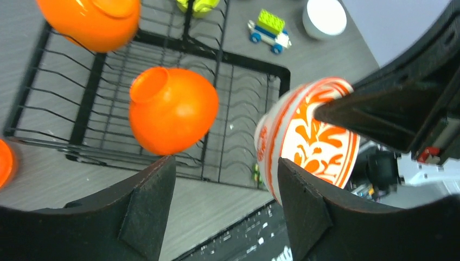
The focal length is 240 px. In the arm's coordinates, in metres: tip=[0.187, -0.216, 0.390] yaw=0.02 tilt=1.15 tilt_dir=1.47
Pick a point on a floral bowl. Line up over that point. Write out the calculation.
Floral bowl: pixel (309, 136)
Going straight down, the gripper lands at: (182, 184)
Gap right in the image ≈ 0.097 m
Gap up in the image ≈ 0.033 m
Image right, in the arm's axes = (cos(yaw), sin(yaw)) = (cos(0.02), sin(0.02)) = (1.000, 0.020)
Image up, in the arm's axes = (-sin(yaw), cos(yaw)) = (-0.020, 1.000)
Move = gap right × image right + gap up × image up = 0.097 × (1.000, 0.020) + 0.033 × (-0.020, 1.000) = (0.096, 0.035) m
Target = tip + move = (0.187, -0.216) + (0.096, 0.035) = (0.283, -0.181) m
Length of the move = √(0.096² + 0.035²) = 0.102 m
Lined up before the move (within 0.02 m)? 0.102 ≥ 0.02, so no
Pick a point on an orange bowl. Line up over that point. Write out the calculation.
Orange bowl: pixel (173, 109)
Going straight down, the gripper lands at: (182, 184)
Gap right in the image ≈ -0.034 m
Gap up in the image ≈ 0.063 m
Image right, in the arm's axes = (cos(yaw), sin(yaw)) = (cos(0.02), sin(0.02)) = (1.000, 0.020)
Image up, in the arm's axes = (-sin(yaw), cos(yaw)) = (-0.020, 1.000)
Move = gap right × image right + gap up × image up = -0.034 × (1.000, 0.020) + 0.063 × (-0.020, 1.000) = (-0.035, 0.062) m
Target = tip + move = (0.187, -0.216) + (-0.035, 0.062) = (0.152, -0.154) m
Length of the move = √((-0.035)² + 0.062²) = 0.071 m
Lined up before the move (within 0.02 m)? 0.071 ≥ 0.02, so no
